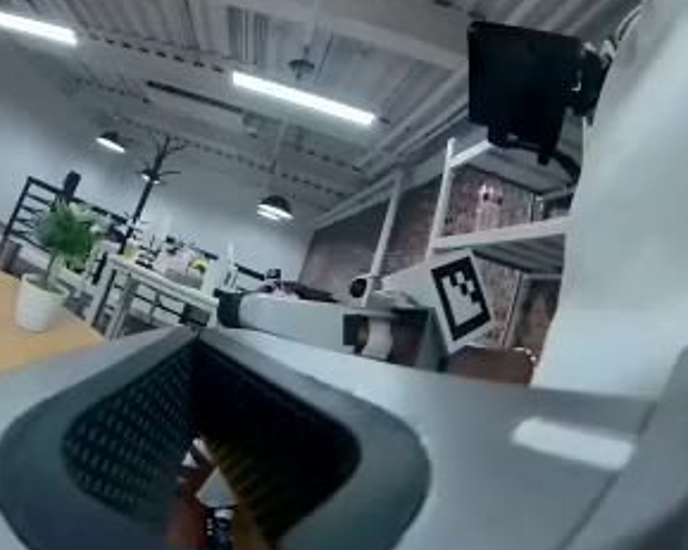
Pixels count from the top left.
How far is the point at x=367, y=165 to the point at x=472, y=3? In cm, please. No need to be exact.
321 centimetres
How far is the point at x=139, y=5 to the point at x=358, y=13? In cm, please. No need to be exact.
242 centimetres
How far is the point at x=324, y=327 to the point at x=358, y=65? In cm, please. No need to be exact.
375 centimetres
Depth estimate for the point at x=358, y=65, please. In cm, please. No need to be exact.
336 centimetres
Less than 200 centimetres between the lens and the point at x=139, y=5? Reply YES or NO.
NO
